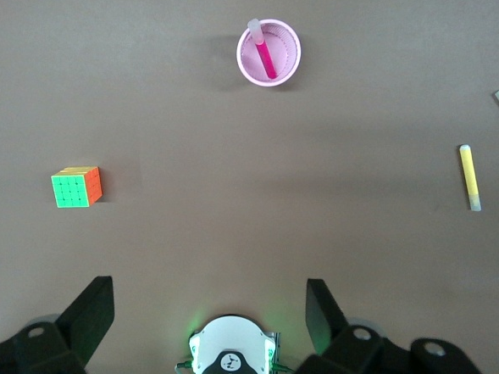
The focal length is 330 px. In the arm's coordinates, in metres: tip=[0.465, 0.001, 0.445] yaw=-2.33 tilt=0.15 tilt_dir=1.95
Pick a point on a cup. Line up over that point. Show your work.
Cup: at (288, 69)
Spot straight below the gripper: (240, 153)
Gap right in the picture ≈ 0.077 m
Gap up in the picture ≈ 0.140 m
Picture right, in the arm's axes = (cos(yaw), sin(yaw)) = (cos(-2.33), sin(-2.33)) = (-0.688, -0.725)
Picture up, in the arm's axes = (-sin(yaw), cos(yaw)) = (0.725, -0.688)
Move = gap right × picture right + gap up × picture up = 0.077 × (-0.688, -0.725) + 0.140 × (0.725, -0.688) = (0.049, -0.152) m
New position = tip + move = (0.465, 0.001) + (0.049, -0.152) = (0.514, -0.151) m
Length of the move = √(0.049² + (-0.152)²) = 0.160 m
Lined up already (within 0.02 m)? 0.160 ≥ 0.02, so no
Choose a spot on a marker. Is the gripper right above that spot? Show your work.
Marker: at (264, 56)
Spot straight below the gripper: (240, 153)
Gap right in the picture ≈ 0.042 m
Gap up in the picture ≈ 0.160 m
Picture right, in the arm's axes = (cos(yaw), sin(yaw)) = (cos(-2.33), sin(-2.33)) = (-0.688, -0.725)
Picture up, in the arm's axes = (-sin(yaw), cos(yaw)) = (0.725, -0.688)
Move = gap right × picture right + gap up × picture up = 0.042 × (-0.688, -0.725) + 0.160 × (0.725, -0.688) = (0.087, -0.141) m
New position = tip + move = (0.465, 0.001) + (0.087, -0.141) = (0.552, -0.140) m
Length of the move = √(0.087² + (-0.141)²) = 0.166 m
Lined up (within 0.02 m)? 0.166 ≥ 0.02, so no
